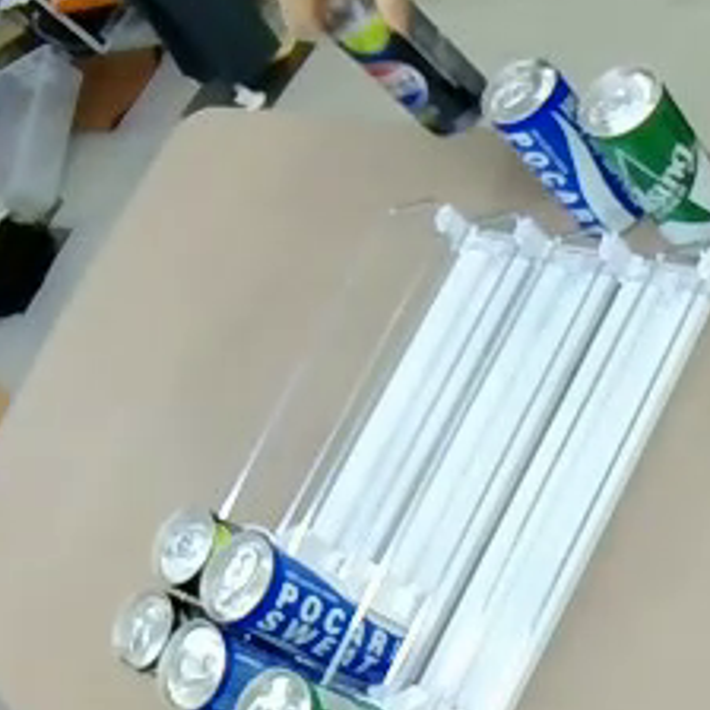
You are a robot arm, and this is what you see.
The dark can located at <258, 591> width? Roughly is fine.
5 centimeters
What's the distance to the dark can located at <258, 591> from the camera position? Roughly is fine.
60 centimeters
